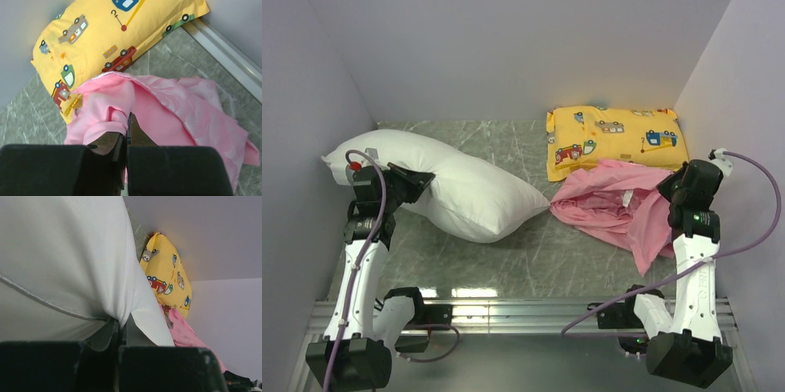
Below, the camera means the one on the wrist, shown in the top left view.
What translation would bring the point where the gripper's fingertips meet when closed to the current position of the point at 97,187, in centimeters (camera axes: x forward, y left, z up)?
(-10.4, 0.5, -0.7)

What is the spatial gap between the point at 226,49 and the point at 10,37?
598mm

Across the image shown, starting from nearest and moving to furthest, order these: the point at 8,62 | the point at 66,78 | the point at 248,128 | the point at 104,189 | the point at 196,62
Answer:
the point at 104,189
the point at 248,128
the point at 196,62
the point at 66,78
the point at 8,62

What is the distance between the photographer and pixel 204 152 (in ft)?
0.108

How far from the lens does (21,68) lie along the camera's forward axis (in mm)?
581

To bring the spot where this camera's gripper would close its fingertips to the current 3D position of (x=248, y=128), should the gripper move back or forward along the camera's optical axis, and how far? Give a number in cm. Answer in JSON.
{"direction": "forward", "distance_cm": 16.1}

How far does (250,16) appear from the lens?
0.271m

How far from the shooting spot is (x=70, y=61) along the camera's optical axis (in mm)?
418

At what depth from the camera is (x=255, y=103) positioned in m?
0.313

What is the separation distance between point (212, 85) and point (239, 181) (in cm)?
19.1

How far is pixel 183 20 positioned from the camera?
38.3cm

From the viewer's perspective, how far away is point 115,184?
0.068 meters

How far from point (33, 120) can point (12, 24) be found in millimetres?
321

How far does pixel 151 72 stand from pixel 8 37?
0.438m

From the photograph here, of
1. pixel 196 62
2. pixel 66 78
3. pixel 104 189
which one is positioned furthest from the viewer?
pixel 66 78

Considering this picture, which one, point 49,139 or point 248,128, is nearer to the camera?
point 248,128

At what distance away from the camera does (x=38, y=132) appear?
0.563m

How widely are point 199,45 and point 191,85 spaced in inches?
5.29

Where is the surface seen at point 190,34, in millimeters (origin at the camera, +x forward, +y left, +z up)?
(397, -139, 157)

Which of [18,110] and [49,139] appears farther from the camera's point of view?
[18,110]

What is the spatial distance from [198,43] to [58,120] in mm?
478

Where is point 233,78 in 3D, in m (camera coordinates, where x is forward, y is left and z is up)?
(0.336, -0.209, 0.039)

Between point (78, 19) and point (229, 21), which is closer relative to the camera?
point (229, 21)

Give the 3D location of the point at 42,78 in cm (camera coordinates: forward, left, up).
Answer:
(48.1, 27.7, 5.5)

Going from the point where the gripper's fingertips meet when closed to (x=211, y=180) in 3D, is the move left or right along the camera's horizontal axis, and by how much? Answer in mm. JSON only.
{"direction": "right", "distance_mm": 19}

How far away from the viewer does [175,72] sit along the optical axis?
0.390 m

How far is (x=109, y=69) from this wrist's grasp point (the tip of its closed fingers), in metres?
0.288
